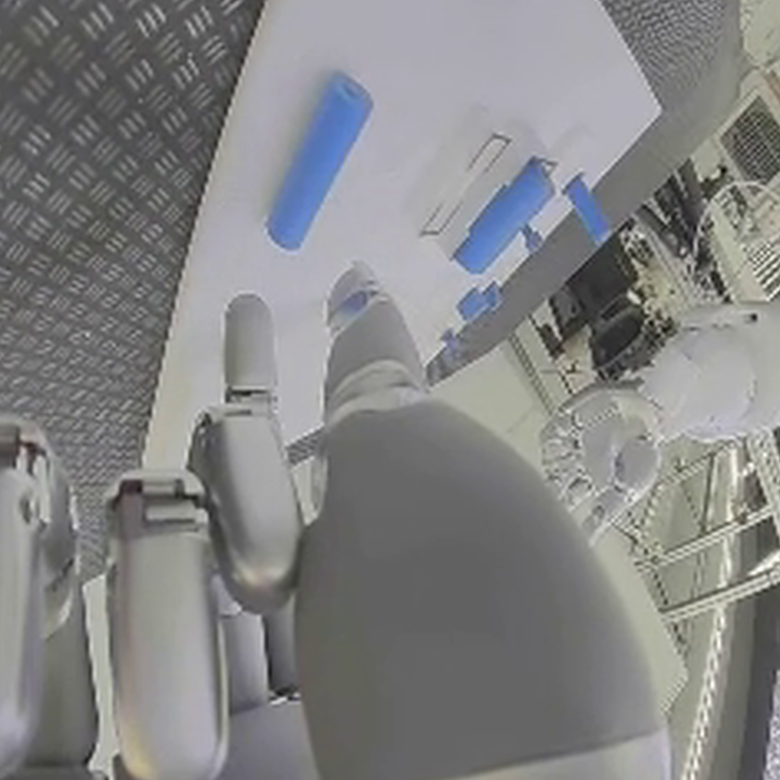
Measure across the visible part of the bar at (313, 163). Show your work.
Actual size ≈ 5.0 cm
Endpoints: (274, 241), (356, 79)
Apparent size = √((356 − 274)² + (241 − 79)²) = 182 px
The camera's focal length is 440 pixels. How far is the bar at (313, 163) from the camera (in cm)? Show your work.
Distance from the camera = focal length × actual size / apparent size = 440 × 5.0 / 182 = 12.1 cm
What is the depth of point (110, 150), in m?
0.10
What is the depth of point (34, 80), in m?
0.07
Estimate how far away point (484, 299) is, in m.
0.38
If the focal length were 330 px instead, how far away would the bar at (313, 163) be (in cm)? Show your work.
Distance from the camera = focal length × actual size / apparent size = 330 × 5.0 / 182 = 9.1 cm
